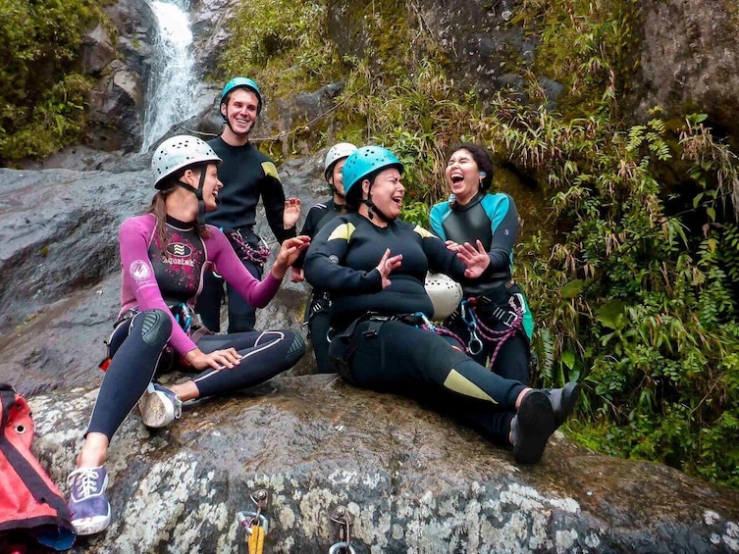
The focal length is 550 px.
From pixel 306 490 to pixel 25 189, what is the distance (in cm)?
778

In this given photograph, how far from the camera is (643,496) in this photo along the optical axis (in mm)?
2703

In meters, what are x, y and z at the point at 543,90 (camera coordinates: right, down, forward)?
(2.10, -2.25, 6.61)

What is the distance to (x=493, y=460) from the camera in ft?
9.18

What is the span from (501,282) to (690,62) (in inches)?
112

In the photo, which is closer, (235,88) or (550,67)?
(235,88)

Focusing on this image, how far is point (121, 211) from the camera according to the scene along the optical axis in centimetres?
774

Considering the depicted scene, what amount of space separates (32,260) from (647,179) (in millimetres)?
7081

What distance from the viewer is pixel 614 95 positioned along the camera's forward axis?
5.92 metres

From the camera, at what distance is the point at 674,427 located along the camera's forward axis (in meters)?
4.53

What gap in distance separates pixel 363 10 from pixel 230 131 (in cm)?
602

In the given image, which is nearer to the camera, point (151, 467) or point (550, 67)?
point (151, 467)

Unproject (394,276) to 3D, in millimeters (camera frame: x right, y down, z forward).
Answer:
(151, -6, 3383)

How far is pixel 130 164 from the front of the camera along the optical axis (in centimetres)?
1176

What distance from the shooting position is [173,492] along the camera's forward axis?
102 inches

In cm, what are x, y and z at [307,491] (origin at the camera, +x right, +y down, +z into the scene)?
(-29, 100, 256)

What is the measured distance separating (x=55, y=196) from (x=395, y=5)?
5920 millimetres

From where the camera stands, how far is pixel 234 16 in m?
16.3

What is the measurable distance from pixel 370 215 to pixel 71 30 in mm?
13245

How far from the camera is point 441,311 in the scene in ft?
12.3

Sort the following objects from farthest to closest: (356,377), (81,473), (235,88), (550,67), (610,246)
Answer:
(550,67)
(610,246)
(235,88)
(356,377)
(81,473)

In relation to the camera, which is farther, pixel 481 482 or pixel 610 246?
pixel 610 246

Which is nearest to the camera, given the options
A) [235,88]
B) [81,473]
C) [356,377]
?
[81,473]
